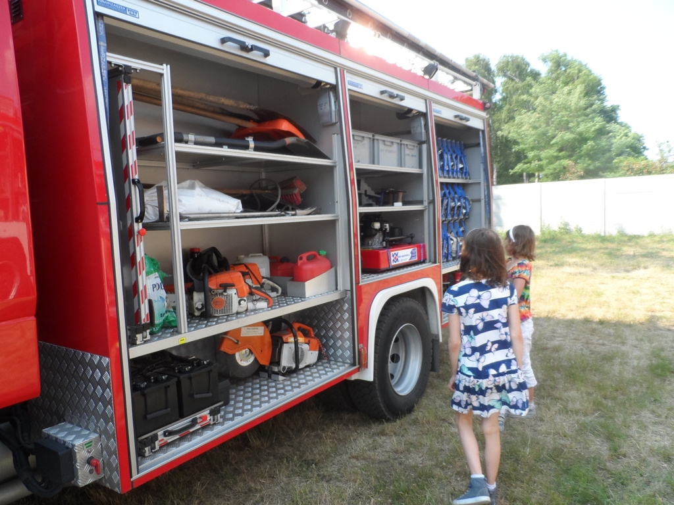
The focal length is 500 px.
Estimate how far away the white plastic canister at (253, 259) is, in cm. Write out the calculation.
Edge pixels: (238, 256), (270, 275)
Physical size across the line of sight ~ 27.6 cm
Size in the image = sqrt((270 - 238)**2 + (275 - 256)**2) = 37 px
Distance from the camera = focal length * physical size / size in the image = 500 * 27.6 / 37 = 373.0 cm
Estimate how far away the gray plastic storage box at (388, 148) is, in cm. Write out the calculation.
Edge pixels: (387, 136), (387, 166)
Physical size across the line of sight ~ 24.4 cm
Size in the image = 166 - 136 = 30 px
Distance from the camera = focal length * physical size / size in the image = 500 * 24.4 / 30 = 406.7 cm
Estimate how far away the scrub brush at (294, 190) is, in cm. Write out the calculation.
Edge pixels: (296, 176), (296, 205)
Physical size across the line of sight ~ 21.7 cm
Size in the image = 205 - 176 = 29 px
Distance from the camera = focal length * physical size / size in the image = 500 * 21.7 / 29 = 374.1 cm
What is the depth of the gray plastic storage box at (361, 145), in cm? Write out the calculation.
Edge pixels: (362, 131), (362, 163)
Physical size across the line of sight ~ 24.7 cm
Size in the image = 163 - 131 = 32 px
Distance from the camera = focal length * physical size / size in the image = 500 * 24.7 / 32 = 385.9 cm
